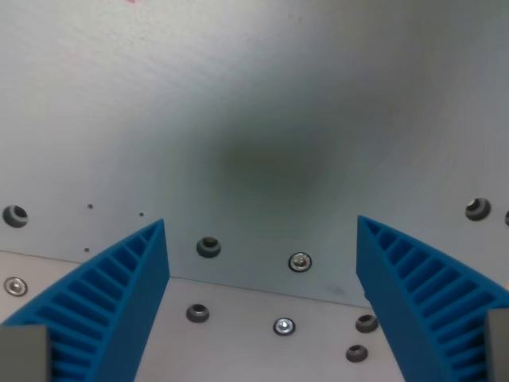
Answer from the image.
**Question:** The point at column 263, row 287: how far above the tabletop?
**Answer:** around 0.0 cm

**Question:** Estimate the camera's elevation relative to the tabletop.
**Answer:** around 31.5 cm

